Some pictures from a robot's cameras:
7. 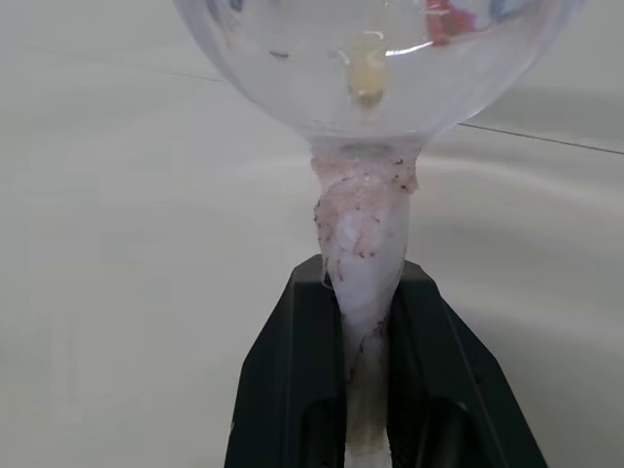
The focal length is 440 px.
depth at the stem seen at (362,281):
6.9 centimetres.
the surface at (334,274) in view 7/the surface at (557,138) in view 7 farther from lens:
The surface at (557,138) in view 7.
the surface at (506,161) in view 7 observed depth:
17.5 centimetres.
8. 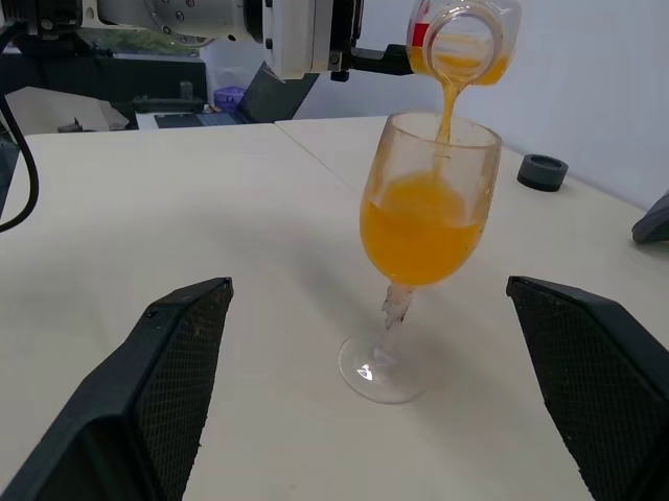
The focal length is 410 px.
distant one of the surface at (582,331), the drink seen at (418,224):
The drink seen at (418,224).
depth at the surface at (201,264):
37.9 centimetres.
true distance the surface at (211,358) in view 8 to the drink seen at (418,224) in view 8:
14.9 centimetres.
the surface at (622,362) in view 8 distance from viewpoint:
6.5 centimetres.
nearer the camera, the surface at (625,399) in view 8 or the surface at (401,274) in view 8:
The surface at (625,399) in view 8.
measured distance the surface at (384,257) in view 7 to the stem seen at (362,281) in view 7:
0.5 centimetres.
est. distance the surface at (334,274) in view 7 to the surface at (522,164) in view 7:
13.7 centimetres.
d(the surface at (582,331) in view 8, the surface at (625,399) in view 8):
1.4 centimetres.
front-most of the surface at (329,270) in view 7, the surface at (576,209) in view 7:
The surface at (329,270) in view 7.
